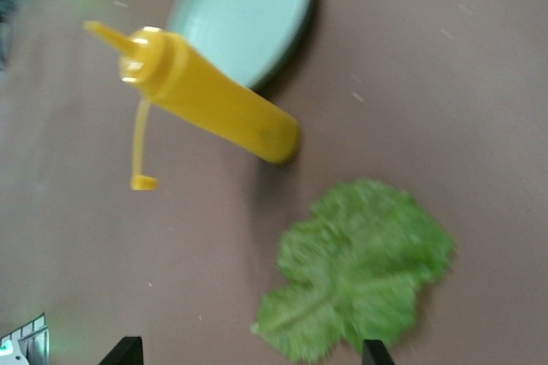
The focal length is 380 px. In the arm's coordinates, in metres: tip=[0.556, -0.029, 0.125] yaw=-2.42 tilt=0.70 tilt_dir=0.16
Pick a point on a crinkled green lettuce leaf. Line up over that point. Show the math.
Crinkled green lettuce leaf: at (357, 263)
Spot straight below the gripper: (358, 329)
Offset right in the picture ≈ -0.001 m
Offset up in the picture ≈ 0.045 m
Picture right, in the arm's axes = (cos(yaw), sin(yaw)) = (cos(-2.42), sin(-2.42)) = (-0.751, -0.661)
Picture up, in the arm's axes = (-sin(yaw), cos(yaw)) = (0.661, -0.751)
Move = offset right × picture right + offset up × picture up = -0.001 × (-0.751, -0.661) + 0.045 × (0.661, -0.751) = (0.030, -0.033) m
New position = tip + move = (0.556, -0.029) + (0.030, -0.033) = (0.586, -0.062) m
Length of the move = √(0.030² + (-0.033)²) = 0.045 m
Lined up before the move (within 0.02 m)? 0.045 ≥ 0.02, so no
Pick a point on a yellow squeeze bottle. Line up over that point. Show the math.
Yellow squeeze bottle: at (174, 78)
Spot straight below the gripper: (358, 329)
Offset right in the picture ≈ -0.060 m
Offset up in the picture ≈ 0.151 m
Picture right, in the arm's axes = (cos(yaw), sin(yaw)) = (cos(-2.42), sin(-2.42)) = (-0.751, -0.661)
Picture up, in the arm's axes = (-sin(yaw), cos(yaw)) = (0.661, -0.751)
Move = offset right × picture right + offset up × picture up = -0.060 × (-0.751, -0.661) + 0.151 × (0.661, -0.751) = (0.145, -0.074) m
New position = tip + move = (0.556, -0.029) + (0.145, -0.074) = (0.701, -0.103) m
Length of the move = √(0.145² + (-0.074)²) = 0.163 m
Lined up before the move (within 0.02 m)? 0.163 ≥ 0.02, so no
